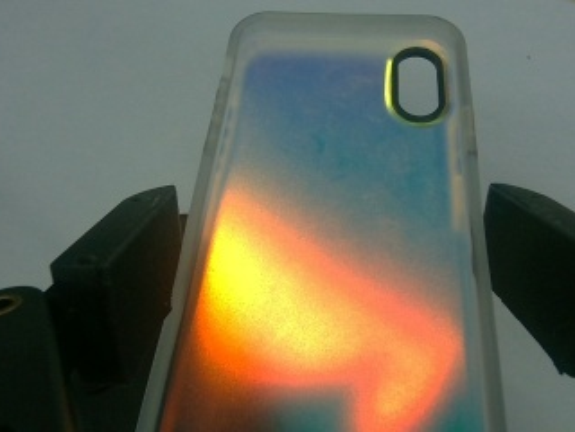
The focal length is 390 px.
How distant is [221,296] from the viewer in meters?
0.081

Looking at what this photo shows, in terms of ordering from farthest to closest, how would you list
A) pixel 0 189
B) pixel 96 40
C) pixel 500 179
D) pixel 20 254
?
pixel 96 40 → pixel 0 189 → pixel 20 254 → pixel 500 179

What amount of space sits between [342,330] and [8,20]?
0.365 meters

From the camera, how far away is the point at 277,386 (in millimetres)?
74

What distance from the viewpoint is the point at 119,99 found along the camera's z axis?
9.78 inches

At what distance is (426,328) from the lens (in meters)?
0.074

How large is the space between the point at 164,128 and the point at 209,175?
154 mm

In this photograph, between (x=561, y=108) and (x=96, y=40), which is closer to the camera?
(x=561, y=108)

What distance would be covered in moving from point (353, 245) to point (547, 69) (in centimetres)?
19.4

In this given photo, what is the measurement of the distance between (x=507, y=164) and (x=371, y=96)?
4.68 inches

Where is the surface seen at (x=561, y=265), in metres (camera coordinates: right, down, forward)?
(0.052, 0.009, 0.071)

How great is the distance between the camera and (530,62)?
0.207 metres

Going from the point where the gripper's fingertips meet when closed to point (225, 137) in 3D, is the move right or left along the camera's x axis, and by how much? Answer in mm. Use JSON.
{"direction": "left", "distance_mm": 28}

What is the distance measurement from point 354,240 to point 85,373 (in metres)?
0.057

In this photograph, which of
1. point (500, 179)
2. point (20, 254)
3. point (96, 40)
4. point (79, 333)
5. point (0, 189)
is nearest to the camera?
point (79, 333)

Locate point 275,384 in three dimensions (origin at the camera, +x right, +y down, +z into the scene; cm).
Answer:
(-0.2, 3.2, 7.4)

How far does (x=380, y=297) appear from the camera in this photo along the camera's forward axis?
77 mm

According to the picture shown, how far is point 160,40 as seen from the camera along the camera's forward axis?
267 mm

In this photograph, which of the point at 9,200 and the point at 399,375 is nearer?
the point at 399,375

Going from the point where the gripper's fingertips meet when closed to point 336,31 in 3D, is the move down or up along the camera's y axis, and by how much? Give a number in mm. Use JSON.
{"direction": "up", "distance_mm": 61}

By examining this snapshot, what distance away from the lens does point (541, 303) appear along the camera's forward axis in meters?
0.077

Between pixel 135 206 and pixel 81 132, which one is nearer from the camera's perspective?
pixel 135 206

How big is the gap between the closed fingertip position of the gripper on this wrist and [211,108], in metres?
0.151

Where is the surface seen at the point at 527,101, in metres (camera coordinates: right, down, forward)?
(0.125, -0.059, 0.197)

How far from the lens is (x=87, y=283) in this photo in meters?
0.066

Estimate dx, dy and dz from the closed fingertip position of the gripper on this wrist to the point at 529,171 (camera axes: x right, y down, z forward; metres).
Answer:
(0.101, -0.027, 0.068)

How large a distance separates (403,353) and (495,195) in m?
0.043
